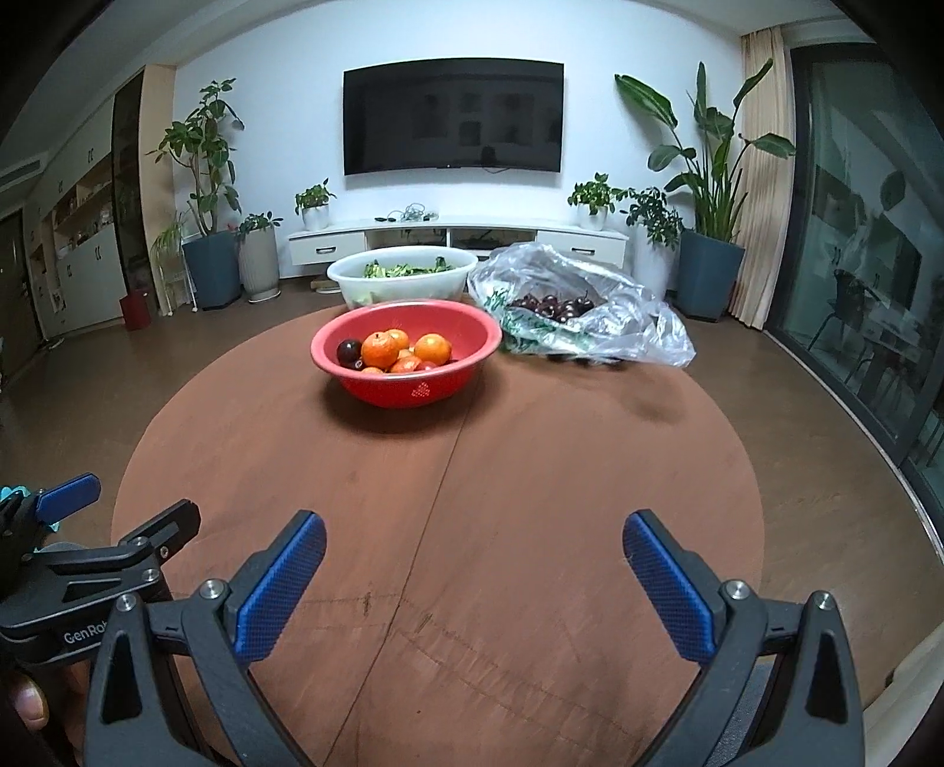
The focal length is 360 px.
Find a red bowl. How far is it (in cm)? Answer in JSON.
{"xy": [473, 334], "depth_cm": 40.2}
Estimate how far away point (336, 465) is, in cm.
28.1
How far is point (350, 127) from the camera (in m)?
1.666
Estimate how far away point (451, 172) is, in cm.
191.3
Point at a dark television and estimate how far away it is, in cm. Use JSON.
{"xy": [437, 112], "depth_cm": 164.1}
